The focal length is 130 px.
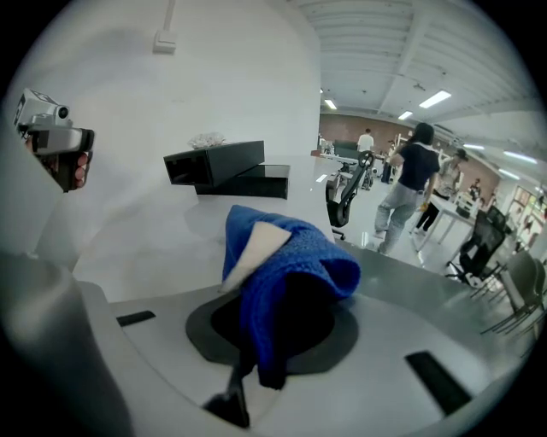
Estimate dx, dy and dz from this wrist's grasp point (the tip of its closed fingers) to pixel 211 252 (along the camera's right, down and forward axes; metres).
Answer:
(-0.082, -0.002, 0.059)

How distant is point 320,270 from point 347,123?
222.66 inches

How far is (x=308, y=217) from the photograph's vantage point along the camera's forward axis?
0.234 meters

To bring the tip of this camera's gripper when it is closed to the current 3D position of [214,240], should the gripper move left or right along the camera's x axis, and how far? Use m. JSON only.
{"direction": "left", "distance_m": 0.085}

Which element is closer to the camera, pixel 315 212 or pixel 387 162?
pixel 315 212

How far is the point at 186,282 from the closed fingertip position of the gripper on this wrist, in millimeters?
104

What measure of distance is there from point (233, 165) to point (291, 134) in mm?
1101

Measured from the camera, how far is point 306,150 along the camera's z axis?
1.522 metres

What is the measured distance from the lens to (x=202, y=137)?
23.9cm

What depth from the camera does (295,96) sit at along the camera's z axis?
0.954 m

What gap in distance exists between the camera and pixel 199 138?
23.7 centimetres

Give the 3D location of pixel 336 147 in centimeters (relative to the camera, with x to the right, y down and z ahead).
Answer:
(161.7, -182.3, 303.2)

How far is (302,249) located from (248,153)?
32.0cm

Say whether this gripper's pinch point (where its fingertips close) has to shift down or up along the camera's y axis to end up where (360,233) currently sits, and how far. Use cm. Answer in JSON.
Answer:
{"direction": "down", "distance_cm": 20.7}

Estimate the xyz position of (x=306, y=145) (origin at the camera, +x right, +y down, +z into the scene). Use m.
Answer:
(0.385, -0.877, 1.481)

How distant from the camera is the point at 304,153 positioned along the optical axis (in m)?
1.497

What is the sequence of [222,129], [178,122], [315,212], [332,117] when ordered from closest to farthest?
[315,212] < [178,122] < [222,129] < [332,117]

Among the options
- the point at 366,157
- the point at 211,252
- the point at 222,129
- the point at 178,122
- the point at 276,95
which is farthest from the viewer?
the point at 366,157

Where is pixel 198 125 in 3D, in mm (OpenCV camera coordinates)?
(-341, -403, 456)

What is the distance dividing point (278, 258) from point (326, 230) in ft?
0.511

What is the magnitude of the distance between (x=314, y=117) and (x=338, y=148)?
194.4cm

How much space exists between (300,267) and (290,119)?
132.0 cm

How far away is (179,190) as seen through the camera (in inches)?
13.72

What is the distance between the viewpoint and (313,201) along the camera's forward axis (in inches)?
11.35

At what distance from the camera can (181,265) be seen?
0.145m

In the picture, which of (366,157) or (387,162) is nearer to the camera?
(366,157)

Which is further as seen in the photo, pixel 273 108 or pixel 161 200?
pixel 273 108
